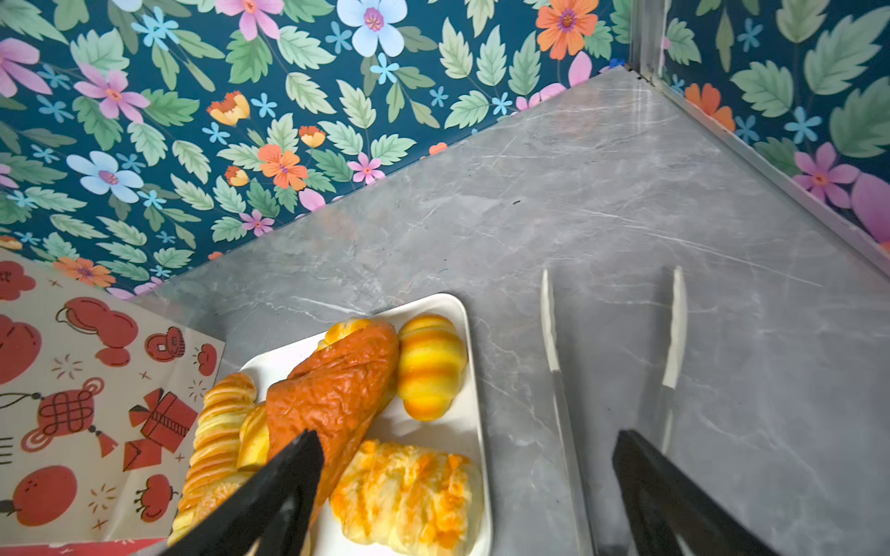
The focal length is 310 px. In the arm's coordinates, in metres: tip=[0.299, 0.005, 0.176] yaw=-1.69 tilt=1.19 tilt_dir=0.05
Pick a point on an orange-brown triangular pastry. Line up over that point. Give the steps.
Orange-brown triangular pastry: at (337, 390)
Where the gripper would land: (556, 500)
Offset right in the picture ≈ -0.126 m
Offset up in the picture ≈ 0.057 m
Picture right, in the arm's axes = (cos(yaw), sin(yaw)) = (cos(-1.69), sin(-1.69)) = (-0.119, -0.993)
Picture up, in the arm's axes = (-sin(yaw), cos(yaw)) = (0.993, -0.119)
Move = offset right × picture right + offset up × picture up = -0.126 × (-0.119, -0.993) + 0.057 × (0.993, -0.119) = (0.072, 0.118) m
Target = tip + move = (0.299, 0.005) + (0.072, 0.118) = (0.371, 0.123) m
Length of the move = √(0.072² + 0.118²) = 0.138 m
Lined up already (within 0.02 m)? 0.138 ≥ 0.02, so no
